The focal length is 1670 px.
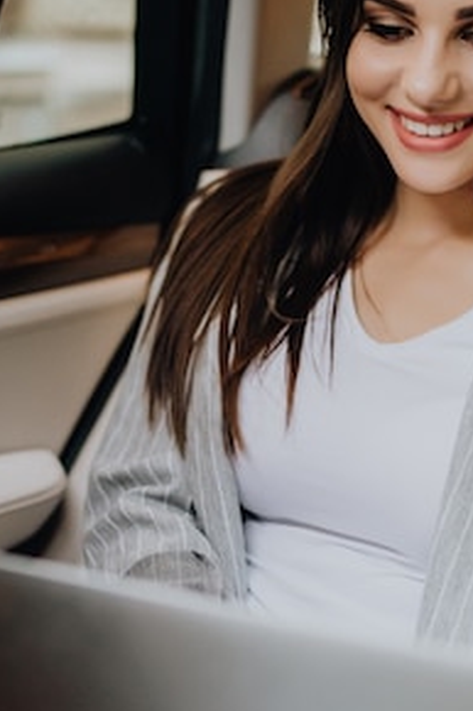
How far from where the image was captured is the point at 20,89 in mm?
3382

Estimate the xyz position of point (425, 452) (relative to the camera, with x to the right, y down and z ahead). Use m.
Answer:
(0.15, 0.08, 1.32)

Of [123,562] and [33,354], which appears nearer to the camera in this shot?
[123,562]

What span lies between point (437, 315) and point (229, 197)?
28 centimetres

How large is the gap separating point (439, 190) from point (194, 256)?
274mm

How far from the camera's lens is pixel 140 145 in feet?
7.23

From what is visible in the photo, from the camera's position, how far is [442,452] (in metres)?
1.32

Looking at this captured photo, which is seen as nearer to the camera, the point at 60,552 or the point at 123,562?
the point at 123,562

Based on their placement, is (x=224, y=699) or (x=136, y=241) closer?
(x=224, y=699)

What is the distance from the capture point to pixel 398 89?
1363 mm

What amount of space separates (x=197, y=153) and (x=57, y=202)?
0.84 feet

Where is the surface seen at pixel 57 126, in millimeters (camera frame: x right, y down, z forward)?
(-237, -304, 2223)

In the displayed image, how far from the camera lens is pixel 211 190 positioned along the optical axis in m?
1.63

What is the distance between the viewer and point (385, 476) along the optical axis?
1333mm

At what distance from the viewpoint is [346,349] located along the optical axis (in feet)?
4.62

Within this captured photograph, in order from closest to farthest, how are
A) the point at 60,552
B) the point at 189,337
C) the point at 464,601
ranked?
the point at 464,601
the point at 189,337
the point at 60,552

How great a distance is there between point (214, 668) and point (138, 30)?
1.55 meters

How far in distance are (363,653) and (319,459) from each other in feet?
2.03

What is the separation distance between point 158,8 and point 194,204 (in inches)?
26.1

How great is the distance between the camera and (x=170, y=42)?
2.21 m

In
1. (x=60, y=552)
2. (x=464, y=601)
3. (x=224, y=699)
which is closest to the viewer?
(x=224, y=699)

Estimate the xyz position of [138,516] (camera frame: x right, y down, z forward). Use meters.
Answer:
(-0.08, 0.14, 1.41)

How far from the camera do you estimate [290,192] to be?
4.97ft
